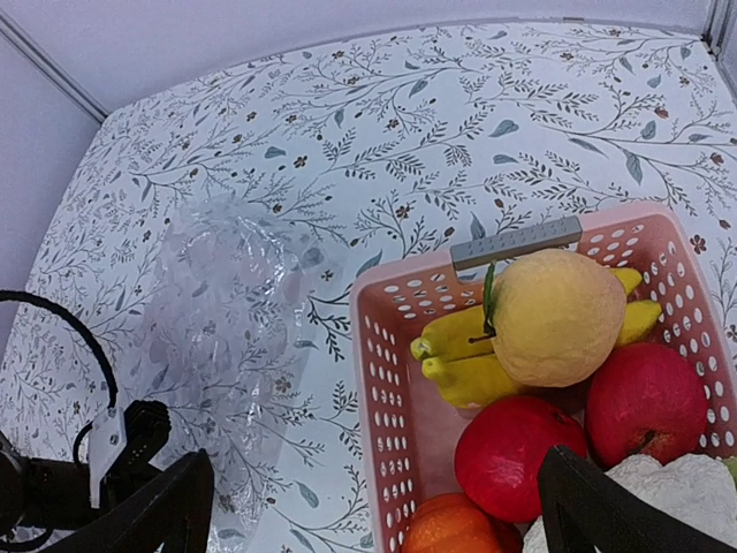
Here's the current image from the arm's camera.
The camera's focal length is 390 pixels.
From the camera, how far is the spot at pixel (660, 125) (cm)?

Approximately 29.4 cm.

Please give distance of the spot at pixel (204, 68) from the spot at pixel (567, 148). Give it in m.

~0.619 m

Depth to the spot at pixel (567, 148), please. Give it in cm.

The depth is 31.8 cm.

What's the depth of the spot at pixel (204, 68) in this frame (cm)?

Roughly 60.5 cm from the viewpoint.

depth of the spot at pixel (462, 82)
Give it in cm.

It's roughly 39.0 cm from the lens.

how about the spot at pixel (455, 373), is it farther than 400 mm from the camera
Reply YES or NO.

NO

